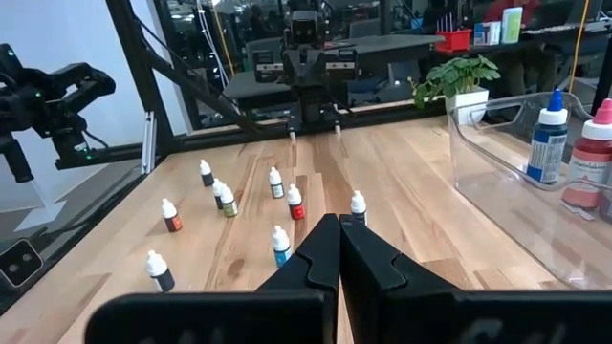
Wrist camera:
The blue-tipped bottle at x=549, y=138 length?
0.119 m
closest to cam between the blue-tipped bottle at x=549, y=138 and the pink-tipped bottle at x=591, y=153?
the pink-tipped bottle
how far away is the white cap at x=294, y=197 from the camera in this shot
0.413 m
